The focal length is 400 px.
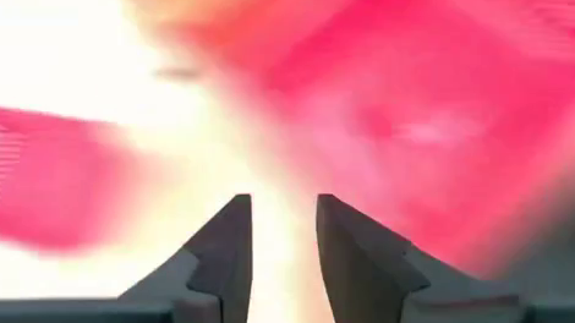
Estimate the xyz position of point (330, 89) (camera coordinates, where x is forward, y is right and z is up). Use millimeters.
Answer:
(384, 41, 69)

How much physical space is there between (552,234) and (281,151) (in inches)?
9.23

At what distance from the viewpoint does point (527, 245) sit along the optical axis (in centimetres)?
34.4

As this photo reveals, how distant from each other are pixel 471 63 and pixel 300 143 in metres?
0.180

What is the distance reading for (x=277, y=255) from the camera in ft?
1.100

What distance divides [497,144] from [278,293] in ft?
0.761

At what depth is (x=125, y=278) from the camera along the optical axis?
33.4 centimetres

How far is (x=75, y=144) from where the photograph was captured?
1.203ft

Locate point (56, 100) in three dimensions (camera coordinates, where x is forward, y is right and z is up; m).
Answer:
(0.382, -0.234, 0.061)

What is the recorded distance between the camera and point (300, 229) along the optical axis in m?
0.343

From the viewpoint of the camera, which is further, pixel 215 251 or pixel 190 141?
pixel 190 141

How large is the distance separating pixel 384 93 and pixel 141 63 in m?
0.243

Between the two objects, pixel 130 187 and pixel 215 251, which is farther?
pixel 130 187

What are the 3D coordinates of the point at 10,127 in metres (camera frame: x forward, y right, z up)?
(0.371, -0.275, 0.033)

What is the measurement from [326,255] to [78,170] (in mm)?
332

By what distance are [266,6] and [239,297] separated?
0.377 metres

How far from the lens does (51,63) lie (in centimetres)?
39.3

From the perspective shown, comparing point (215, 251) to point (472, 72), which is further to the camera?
point (472, 72)

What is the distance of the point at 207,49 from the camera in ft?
1.300

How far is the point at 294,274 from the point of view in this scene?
33.0 centimetres

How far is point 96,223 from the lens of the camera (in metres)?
0.348
